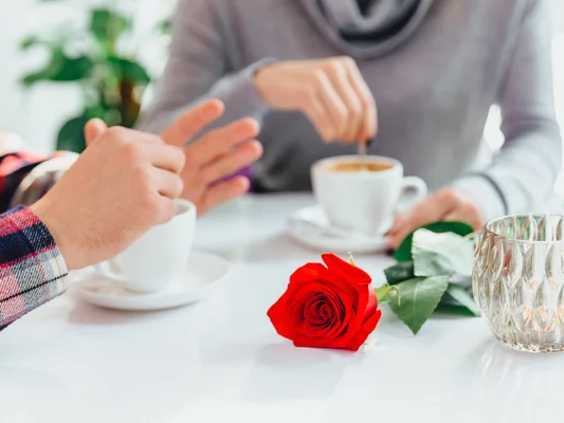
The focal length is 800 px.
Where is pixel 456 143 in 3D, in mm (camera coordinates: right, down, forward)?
(322, -126, 1468)

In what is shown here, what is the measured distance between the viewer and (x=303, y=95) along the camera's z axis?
1152mm

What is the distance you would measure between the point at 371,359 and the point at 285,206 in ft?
1.84

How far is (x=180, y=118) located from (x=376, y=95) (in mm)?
486

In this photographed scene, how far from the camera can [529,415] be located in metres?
0.61

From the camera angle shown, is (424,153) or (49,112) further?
(49,112)

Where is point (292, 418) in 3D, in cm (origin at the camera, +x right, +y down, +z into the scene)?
(1, 16, 61)

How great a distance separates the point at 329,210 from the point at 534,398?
1.66 feet

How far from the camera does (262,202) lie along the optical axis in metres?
1.28

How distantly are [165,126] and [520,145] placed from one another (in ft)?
1.87

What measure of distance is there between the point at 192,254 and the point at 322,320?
1.00 feet

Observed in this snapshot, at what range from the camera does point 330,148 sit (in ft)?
4.90

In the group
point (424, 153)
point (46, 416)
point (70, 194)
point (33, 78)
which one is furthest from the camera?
point (33, 78)

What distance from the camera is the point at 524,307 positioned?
2.28 feet

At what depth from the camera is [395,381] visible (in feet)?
2.19

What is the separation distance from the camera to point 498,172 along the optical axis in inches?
43.5

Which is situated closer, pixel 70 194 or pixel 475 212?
pixel 70 194

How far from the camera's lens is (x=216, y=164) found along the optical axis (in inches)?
43.5

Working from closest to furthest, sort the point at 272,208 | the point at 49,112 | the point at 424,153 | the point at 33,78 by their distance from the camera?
the point at 272,208
the point at 424,153
the point at 33,78
the point at 49,112

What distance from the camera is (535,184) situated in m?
1.14

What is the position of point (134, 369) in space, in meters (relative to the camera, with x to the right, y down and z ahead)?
(-0.13, 0.14, 0.70)

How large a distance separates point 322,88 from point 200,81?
0.37 m

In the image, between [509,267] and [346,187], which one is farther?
[346,187]
